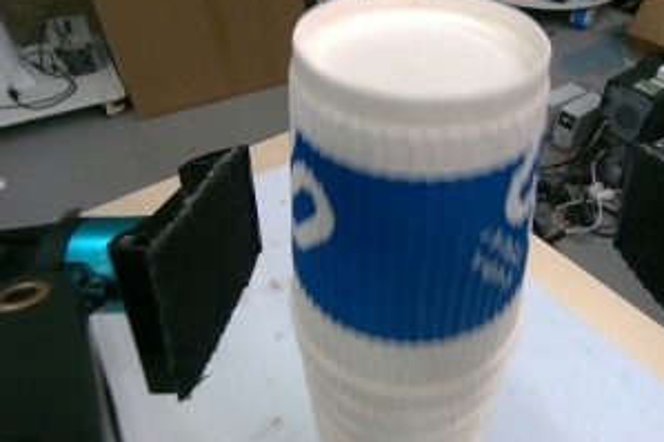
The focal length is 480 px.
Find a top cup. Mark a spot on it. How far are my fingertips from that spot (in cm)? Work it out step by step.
Where the fingertips would meet: at (437, 235), depth: about 11.2 cm
Top cup: at (418, 167), depth: about 9.6 cm
Ahead = object depth - fingertip depth = 9.6 - 11.2 = -1.6 cm
Right of the fingertips: about -0.5 cm
Down from the fingertips: about -1.5 cm
Total distance = sqrt(ahead^2 + right^2 + down^2) = sqrt((-1.6)^2 + (-0.5)^2 + (-1.5)^2) = 2.2 cm
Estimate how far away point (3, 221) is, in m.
1.507
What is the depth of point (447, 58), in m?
0.105
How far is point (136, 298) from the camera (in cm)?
7.0
